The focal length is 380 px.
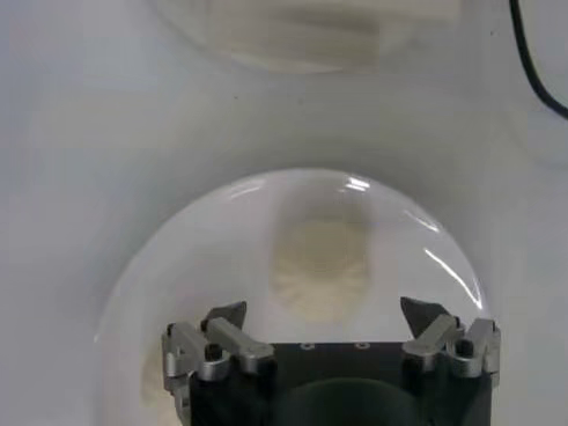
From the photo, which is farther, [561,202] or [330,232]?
[561,202]

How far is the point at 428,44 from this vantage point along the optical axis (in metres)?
0.32

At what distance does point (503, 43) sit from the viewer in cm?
32.6

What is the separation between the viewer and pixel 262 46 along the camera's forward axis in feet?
1.01

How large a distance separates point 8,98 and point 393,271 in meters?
0.32

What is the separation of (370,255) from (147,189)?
0.18 metres

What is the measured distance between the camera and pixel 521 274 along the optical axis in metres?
0.33

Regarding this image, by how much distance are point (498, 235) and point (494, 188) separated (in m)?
0.04

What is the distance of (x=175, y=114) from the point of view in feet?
1.00

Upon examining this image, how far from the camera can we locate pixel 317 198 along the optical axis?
293 mm

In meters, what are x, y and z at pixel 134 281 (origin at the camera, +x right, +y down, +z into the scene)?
(-0.107, 0.050, 0.281)

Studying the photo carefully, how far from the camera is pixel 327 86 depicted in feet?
1.03

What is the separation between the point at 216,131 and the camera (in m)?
0.31

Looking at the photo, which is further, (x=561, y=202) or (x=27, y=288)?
(x=561, y=202)

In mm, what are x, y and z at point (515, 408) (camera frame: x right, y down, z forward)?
(212, 178, 330)

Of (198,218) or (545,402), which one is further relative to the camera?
(545,402)

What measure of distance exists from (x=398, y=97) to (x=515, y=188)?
0.13 metres

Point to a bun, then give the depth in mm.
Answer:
(321,266), 305 mm
